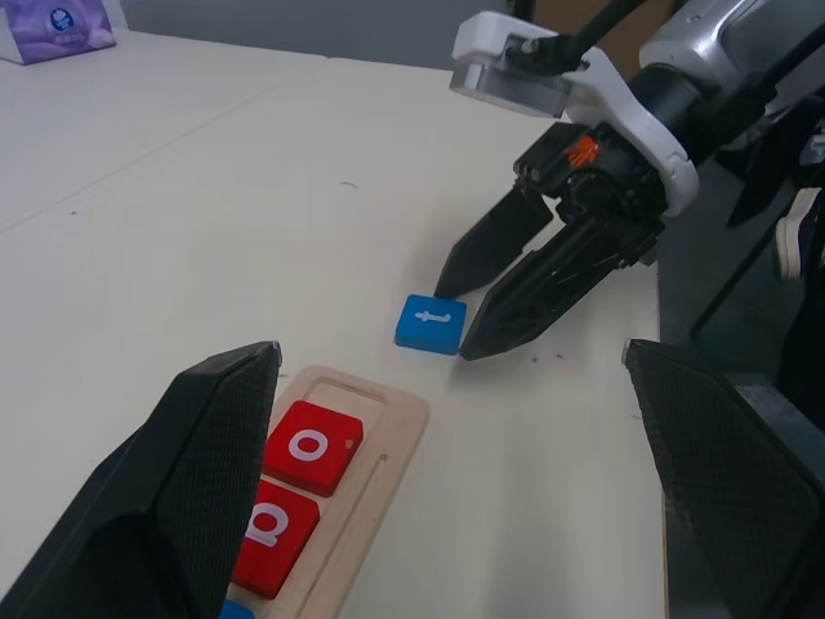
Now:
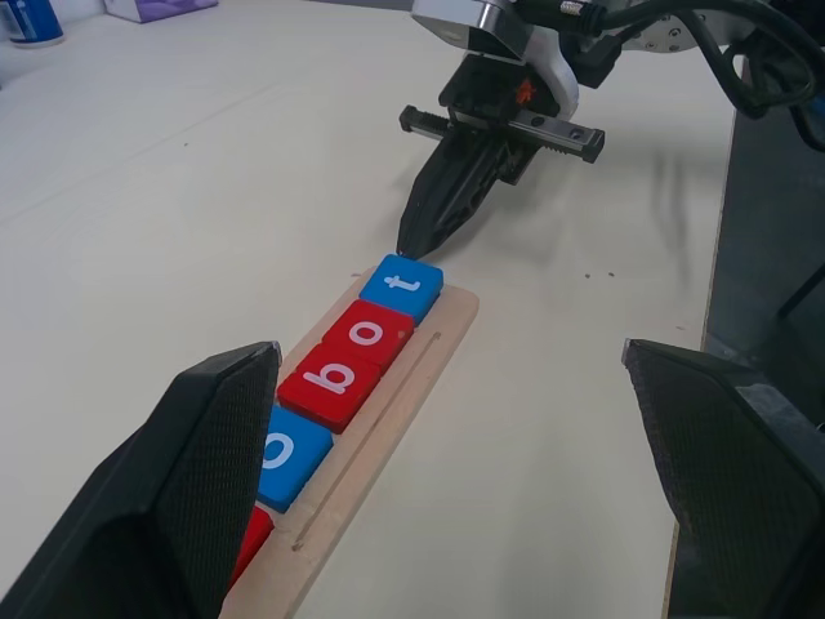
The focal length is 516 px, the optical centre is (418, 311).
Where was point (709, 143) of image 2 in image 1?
hidden
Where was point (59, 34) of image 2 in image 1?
out of view
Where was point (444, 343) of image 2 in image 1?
[392, 465]
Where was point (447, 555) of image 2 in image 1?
out of view
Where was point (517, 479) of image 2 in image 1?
out of view
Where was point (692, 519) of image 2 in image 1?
on the gripper
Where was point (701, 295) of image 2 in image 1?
hidden
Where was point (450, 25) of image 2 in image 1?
moved
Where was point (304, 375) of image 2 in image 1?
hidden
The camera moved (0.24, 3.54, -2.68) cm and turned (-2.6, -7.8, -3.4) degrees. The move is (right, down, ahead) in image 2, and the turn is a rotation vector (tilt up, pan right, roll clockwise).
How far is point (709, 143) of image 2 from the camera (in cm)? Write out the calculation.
Same point in image 1: hidden, so can't triangulate
Depth ≈ 37.6 cm
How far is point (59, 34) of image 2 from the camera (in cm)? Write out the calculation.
Same point in image 1: out of view, so can't triangulate
Depth ≈ 66.5 cm
